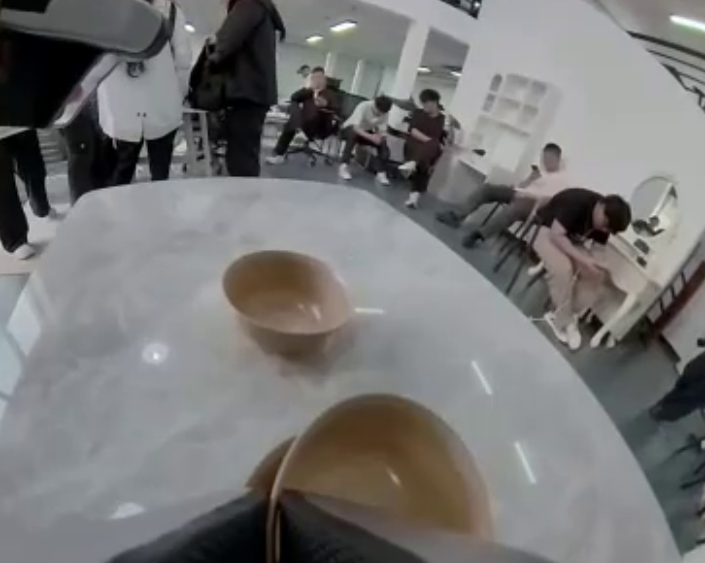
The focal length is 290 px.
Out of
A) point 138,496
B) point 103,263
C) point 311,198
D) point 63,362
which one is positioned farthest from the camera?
point 311,198

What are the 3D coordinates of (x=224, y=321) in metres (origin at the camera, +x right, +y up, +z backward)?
(-0.125, -0.037, -0.266)

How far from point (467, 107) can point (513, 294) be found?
3.221 metres

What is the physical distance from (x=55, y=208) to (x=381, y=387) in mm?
2704

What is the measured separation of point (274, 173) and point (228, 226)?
326.5cm

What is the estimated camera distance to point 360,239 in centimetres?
51.9

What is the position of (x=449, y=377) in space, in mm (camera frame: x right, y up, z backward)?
(108, -99, -310)

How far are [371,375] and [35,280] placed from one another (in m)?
0.398

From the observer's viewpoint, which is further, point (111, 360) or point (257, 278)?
point (257, 278)

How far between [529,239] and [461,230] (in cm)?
113.8

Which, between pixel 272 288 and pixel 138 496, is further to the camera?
pixel 272 288

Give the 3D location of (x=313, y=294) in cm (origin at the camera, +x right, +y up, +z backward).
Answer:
(-4.0, -1.3, -30.7)

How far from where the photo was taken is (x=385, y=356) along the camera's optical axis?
0.303 metres

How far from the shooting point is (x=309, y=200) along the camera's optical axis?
60.9 cm

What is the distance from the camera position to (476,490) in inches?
5.33

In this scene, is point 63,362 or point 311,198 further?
point 311,198

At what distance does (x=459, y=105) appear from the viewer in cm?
448.5

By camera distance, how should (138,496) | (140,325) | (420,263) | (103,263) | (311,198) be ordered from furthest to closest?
1. (311,198)
2. (420,263)
3. (103,263)
4. (140,325)
5. (138,496)

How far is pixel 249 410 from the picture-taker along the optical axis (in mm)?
199

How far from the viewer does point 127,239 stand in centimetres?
32.8

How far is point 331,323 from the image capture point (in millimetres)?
281

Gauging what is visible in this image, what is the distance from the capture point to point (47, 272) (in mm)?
233

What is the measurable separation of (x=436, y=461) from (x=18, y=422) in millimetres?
294
